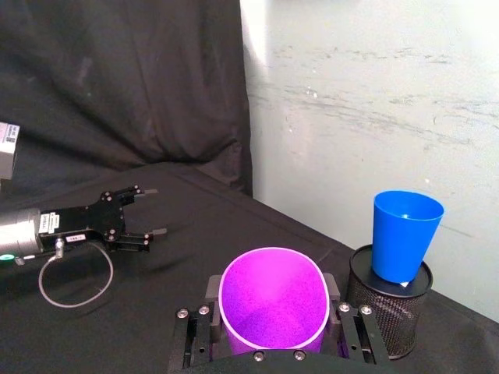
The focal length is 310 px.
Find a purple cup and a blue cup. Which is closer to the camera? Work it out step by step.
Purple cup: pixel (273, 292), depth ≈ 17.1 cm
Blue cup: pixel (398, 206), depth ≈ 33.2 cm
Depths: 17.1 < 33.2
Answer: purple cup
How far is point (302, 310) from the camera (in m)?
0.164
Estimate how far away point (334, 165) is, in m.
0.828
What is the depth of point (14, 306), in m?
0.419
